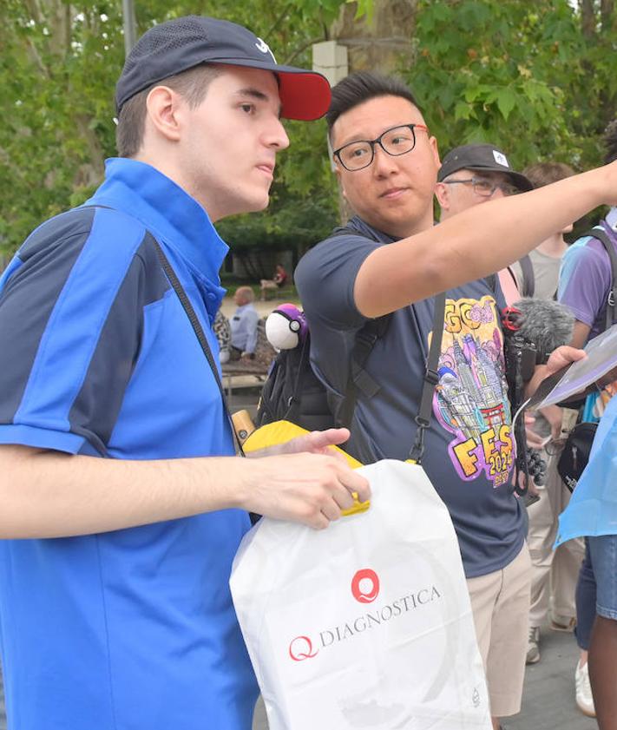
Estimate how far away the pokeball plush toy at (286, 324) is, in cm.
229.7
